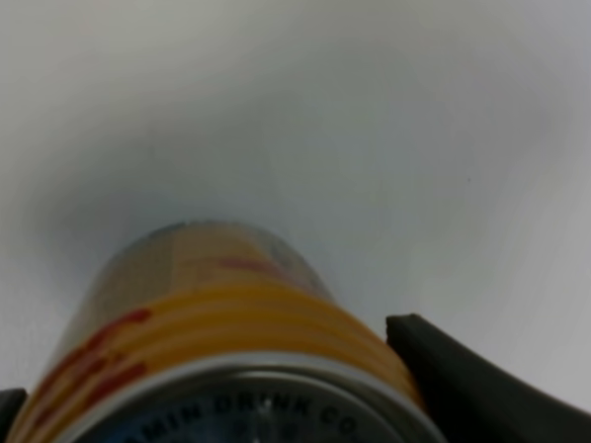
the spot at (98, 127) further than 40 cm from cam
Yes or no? no
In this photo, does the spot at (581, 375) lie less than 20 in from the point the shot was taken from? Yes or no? yes
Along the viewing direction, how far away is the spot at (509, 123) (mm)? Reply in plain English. The distance between the lens and the spot at (509, 123) is 165 mm.
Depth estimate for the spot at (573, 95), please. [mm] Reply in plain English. Measured from the camera, the spot at (573, 95) is 167 mm away.
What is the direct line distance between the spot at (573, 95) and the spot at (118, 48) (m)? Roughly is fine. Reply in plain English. From the spot at (573, 95) to the spot at (118, 48) it is 0.12 m.
